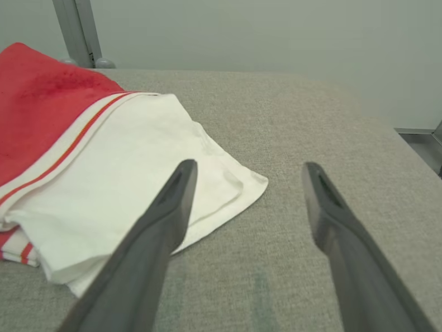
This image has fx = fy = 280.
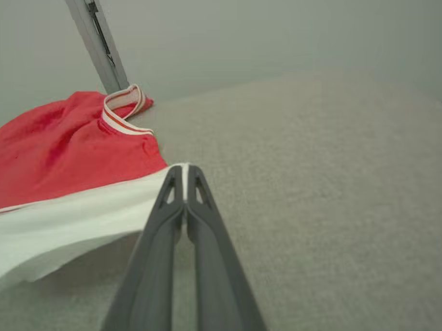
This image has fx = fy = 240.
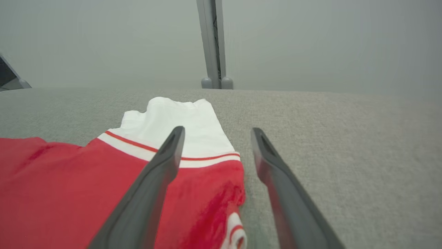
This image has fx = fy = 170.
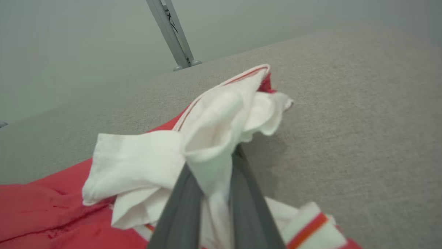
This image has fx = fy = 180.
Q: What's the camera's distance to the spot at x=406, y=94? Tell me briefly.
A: 0.168m from the camera.
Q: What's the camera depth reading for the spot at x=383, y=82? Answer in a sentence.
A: I'd say 0.184m.
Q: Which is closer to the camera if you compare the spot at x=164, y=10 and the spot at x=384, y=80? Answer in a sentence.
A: That would be the spot at x=384, y=80.
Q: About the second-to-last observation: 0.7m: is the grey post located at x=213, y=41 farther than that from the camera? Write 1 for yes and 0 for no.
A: 0
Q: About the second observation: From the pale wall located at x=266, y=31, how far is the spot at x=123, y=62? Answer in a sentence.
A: That's roughly 0.347m.
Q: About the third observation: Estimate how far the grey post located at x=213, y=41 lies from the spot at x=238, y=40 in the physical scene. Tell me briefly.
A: About 0.076m apart.
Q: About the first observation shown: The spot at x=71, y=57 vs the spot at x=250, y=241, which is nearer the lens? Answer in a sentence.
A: The closer one is the spot at x=250, y=241.
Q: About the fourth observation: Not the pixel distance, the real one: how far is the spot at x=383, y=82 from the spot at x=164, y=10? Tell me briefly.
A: Somewhere around 0.561m.
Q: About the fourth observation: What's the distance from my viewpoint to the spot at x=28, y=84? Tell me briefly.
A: About 0.659m from the camera.
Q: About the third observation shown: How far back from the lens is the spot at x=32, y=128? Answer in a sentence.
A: That's 0.241m.
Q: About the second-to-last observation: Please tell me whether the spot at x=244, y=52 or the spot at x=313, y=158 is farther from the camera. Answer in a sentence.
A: The spot at x=244, y=52 is the more distant one.
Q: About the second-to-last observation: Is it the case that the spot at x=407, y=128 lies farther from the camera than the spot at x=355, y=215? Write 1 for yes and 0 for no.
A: 1
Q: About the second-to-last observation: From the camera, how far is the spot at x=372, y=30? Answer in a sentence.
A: The camera is 0.404m from the spot at x=372, y=30.
